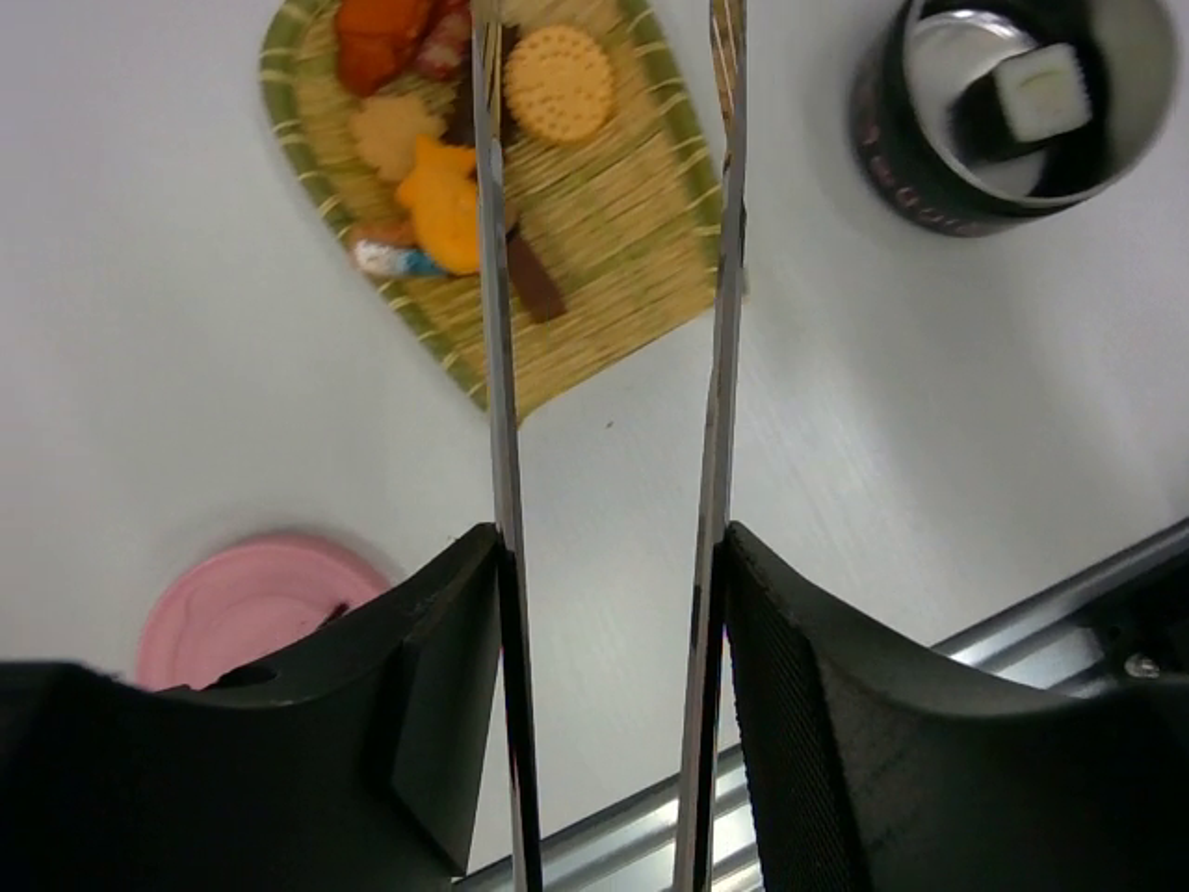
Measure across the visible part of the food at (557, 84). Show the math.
Physical size ~ 4.8 cm
Edge pixels: (504, 84), (612, 84)
Size in the image = 612 - 504 = 108 px
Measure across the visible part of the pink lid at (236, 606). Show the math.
Physical size ~ 10.2 cm
Edge pixels: (138, 657), (348, 550)
Size in the image = sqrt((348 - 138)**2 + (657 - 550)**2) = 236 px
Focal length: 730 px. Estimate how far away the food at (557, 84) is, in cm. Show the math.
Distance = focal length * physical size / size in the image = 730 * 4.8 / 108 = 32.4 cm
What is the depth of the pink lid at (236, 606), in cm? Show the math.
Distance = focal length * physical size / size in the image = 730 * 10.2 / 236 = 31.6 cm
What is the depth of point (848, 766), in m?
0.067
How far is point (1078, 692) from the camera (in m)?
0.369
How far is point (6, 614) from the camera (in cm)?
33.5
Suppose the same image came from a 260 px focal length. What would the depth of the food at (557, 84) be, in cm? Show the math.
Distance = focal length * physical size / size in the image = 260 * 4.8 / 108 = 11.6 cm
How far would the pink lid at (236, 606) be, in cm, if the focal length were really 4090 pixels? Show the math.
Distance = focal length * physical size / size in the image = 4090 * 10.2 / 236 = 176.8 cm
